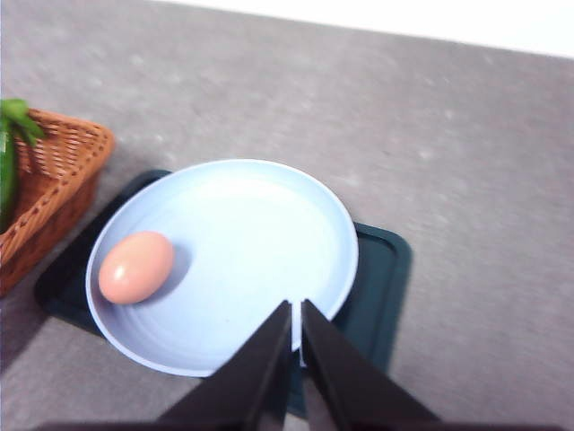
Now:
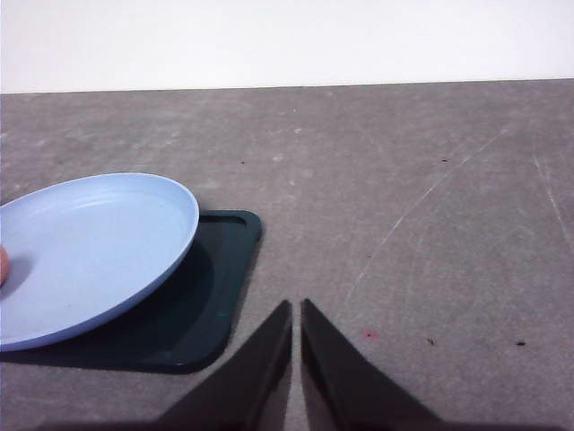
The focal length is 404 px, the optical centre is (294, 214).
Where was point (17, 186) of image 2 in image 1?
[160, 138]
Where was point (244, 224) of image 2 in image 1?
[393, 252]
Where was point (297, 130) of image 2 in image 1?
[449, 114]
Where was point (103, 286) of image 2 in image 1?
[257, 303]
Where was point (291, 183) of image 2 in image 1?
[443, 198]
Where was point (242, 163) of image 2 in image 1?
[386, 155]
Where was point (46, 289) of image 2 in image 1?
[204, 292]
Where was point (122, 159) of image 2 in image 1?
[259, 121]
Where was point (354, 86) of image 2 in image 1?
[520, 53]
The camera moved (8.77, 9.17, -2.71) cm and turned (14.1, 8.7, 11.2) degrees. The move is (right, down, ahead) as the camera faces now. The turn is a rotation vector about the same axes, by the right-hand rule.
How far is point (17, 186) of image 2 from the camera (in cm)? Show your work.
Same point in image 1: (160, 138)
Lens distortion: small
Without the rotation = (160, 138) rotated by (-14.1, -8.7, -11.2) degrees = (86, 271)
Disparity in y = 271 - 186 = 85 px
Pixels from centre = 271 - 214 = 57 px
Depth = (focal length · move down - pixels from centre · move ahead) / disparity = (404 · 9.17 - 57 · (-2.71)) / 85 = (3704.68 - (-154.47)) / 85 = 3859.15 / 85 = 45.4 cm
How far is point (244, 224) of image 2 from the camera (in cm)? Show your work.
Same point in image 1: (393, 252)
Lens distortion: small
Without the rotation = (393, 252) rotated by (-14.1, -8.7, -11.2) degrees = (349, 339)
Disparity in y = 339 - 224 = 115 px
Pixels from centre = 339 - 214 = 125 px
Depth = (focal length · move down - pixels from centre · move ahead) / disparity = (404 · 9.17 - 125 · (-2.71)) / 115 = (3704.68 - (-338.75)) / 115 = 4043.43 / 115 = 35.2 cm
